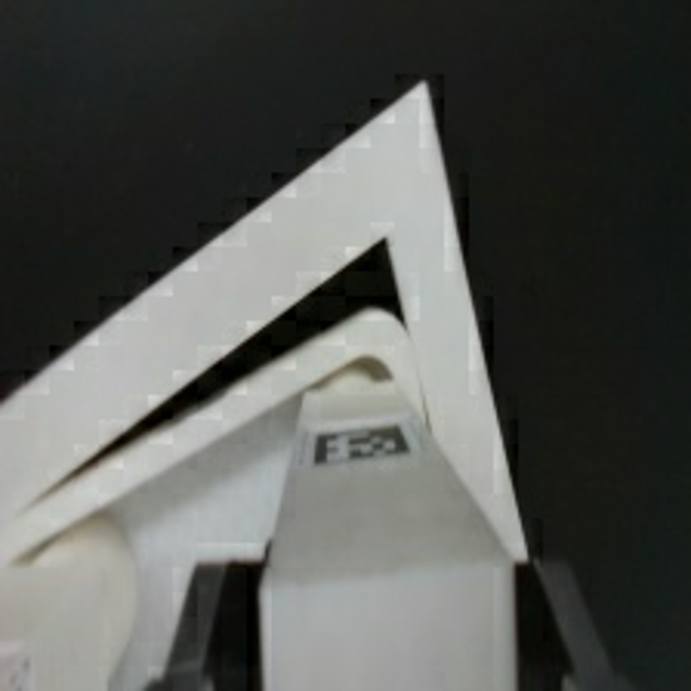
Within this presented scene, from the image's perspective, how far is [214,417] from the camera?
164mm

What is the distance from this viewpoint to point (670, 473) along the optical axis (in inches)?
7.45

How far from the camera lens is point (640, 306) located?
18.3 centimetres

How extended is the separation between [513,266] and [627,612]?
92mm

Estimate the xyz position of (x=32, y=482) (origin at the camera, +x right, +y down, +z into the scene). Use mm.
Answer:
(-108, 27, 166)

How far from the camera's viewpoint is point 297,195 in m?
0.152

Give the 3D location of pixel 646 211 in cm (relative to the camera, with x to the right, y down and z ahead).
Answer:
(10.9, -2.7, 18.0)

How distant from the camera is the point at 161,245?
0.182m

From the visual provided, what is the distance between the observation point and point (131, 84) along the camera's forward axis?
17.6cm

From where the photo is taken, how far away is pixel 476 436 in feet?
0.525

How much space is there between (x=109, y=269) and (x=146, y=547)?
0.062 m

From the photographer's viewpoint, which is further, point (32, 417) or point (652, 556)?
point (652, 556)

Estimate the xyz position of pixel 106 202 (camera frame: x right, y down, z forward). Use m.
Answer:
(-0.090, -0.029, 0.180)

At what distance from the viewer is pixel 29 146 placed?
17.8 cm

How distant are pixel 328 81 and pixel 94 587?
0.132 meters

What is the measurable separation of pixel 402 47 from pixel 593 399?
0.341 ft

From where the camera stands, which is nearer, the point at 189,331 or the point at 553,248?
the point at 189,331

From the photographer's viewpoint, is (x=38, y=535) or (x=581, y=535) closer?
(x=38, y=535)

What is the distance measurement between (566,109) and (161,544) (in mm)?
178

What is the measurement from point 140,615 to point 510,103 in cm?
18.0

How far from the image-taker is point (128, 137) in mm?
178
